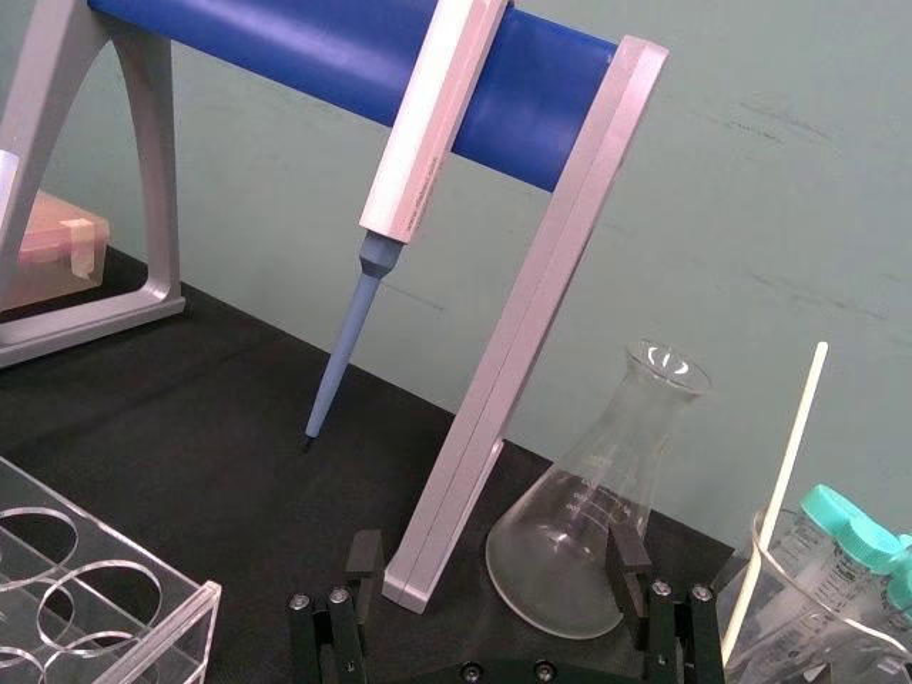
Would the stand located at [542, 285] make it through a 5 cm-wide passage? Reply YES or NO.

YES.

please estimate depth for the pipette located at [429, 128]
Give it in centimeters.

22.6

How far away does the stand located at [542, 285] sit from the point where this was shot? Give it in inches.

9.6

